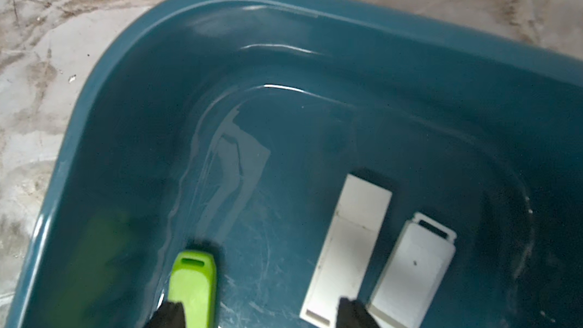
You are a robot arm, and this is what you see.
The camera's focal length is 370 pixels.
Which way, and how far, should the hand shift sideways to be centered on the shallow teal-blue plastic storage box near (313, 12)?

right 1.2 cm

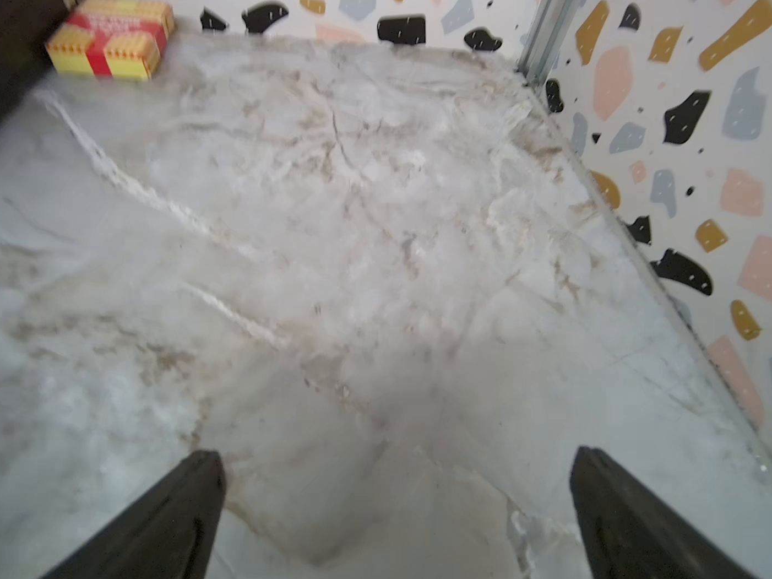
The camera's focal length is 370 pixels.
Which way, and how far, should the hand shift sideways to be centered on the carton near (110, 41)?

left 23.2 cm

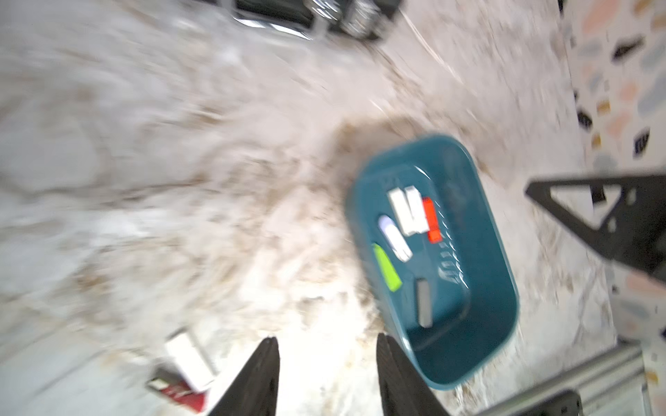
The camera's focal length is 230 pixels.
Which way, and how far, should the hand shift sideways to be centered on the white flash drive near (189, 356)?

left 13.4 cm

